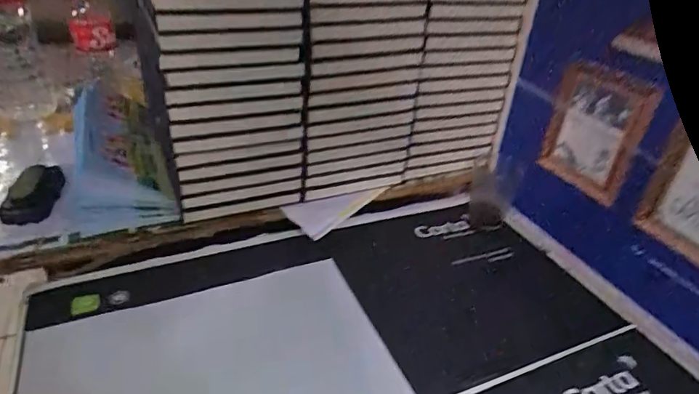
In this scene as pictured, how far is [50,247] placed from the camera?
533mm

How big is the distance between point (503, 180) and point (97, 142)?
580 millimetres

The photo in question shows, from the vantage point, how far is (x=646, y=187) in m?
0.555

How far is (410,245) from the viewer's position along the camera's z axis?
681 millimetres

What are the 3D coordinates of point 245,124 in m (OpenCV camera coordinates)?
(-0.123, -0.086, 0.568)

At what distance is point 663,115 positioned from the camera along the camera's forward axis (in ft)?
1.711

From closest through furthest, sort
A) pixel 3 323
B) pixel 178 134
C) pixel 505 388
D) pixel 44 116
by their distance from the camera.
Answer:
pixel 505 388 → pixel 178 134 → pixel 44 116 → pixel 3 323

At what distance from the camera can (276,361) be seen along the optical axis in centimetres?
48.4

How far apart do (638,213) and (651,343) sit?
147 millimetres

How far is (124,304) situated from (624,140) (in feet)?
1.993

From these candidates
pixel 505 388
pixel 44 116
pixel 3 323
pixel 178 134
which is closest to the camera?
pixel 505 388

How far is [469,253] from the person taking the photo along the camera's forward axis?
673mm

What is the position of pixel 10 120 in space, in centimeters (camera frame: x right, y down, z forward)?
(-56.5, -12.8, 79.5)

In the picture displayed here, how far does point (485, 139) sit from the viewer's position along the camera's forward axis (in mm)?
781

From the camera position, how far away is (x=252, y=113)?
563 millimetres

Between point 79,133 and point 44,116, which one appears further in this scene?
point 44,116

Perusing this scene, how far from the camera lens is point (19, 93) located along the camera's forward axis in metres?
0.827

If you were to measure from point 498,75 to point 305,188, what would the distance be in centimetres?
36.2

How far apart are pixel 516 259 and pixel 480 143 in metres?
0.210

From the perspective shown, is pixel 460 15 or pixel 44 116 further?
pixel 44 116

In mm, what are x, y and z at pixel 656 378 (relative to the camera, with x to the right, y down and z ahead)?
(315, 186, 490)

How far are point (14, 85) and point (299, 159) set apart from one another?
56.8cm

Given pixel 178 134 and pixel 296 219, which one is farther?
pixel 296 219
